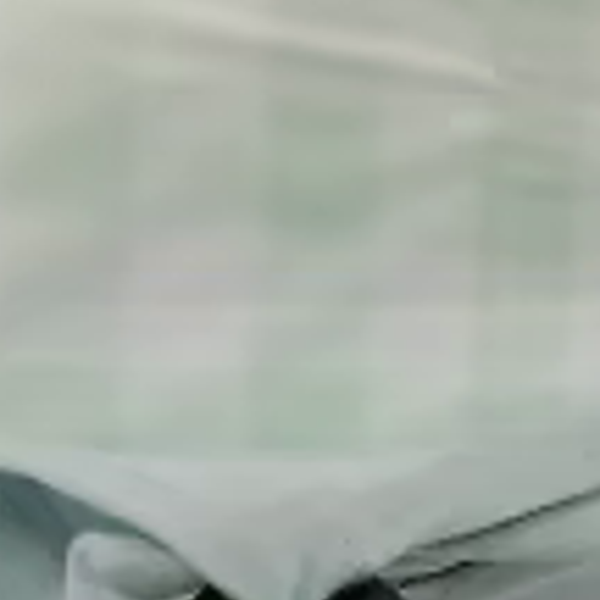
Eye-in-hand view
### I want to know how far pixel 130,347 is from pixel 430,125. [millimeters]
Close to 117 mm.

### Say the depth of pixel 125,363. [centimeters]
Maybe 35.7 cm.

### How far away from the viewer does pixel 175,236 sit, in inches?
Its depth is about 14.4 in.

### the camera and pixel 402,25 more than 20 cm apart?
yep

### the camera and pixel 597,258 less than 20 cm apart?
nope

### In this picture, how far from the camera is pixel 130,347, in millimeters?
That's 358 mm.

